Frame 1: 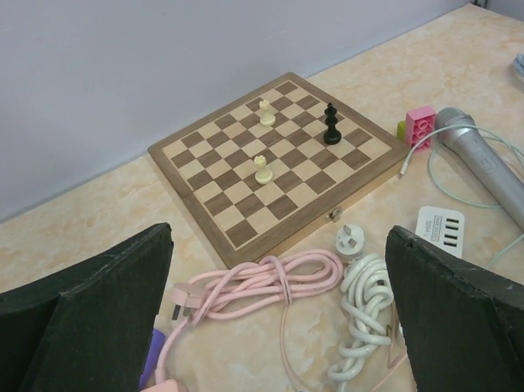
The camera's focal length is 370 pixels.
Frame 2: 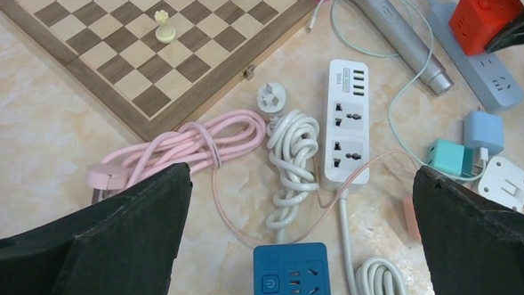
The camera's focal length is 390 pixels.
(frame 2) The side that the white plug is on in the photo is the right.
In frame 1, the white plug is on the right.
